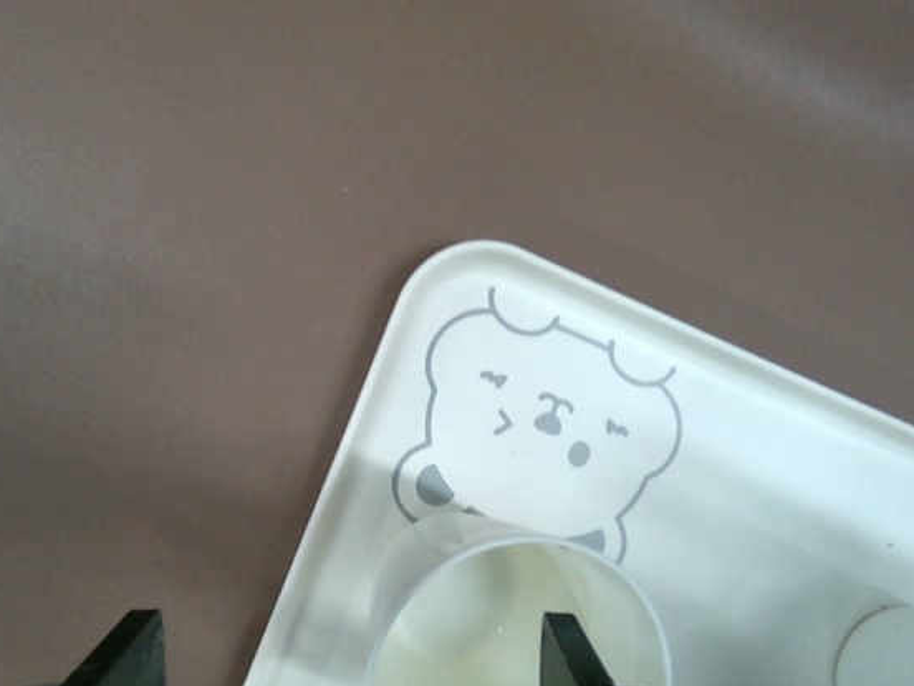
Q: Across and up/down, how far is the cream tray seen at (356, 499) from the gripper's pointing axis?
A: left: 0.3 cm, then up: 2.3 cm
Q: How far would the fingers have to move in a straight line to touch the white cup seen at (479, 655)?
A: 8.3 cm
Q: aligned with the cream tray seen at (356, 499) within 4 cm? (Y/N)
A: Y
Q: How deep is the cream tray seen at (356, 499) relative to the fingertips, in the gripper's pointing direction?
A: 6.6 cm
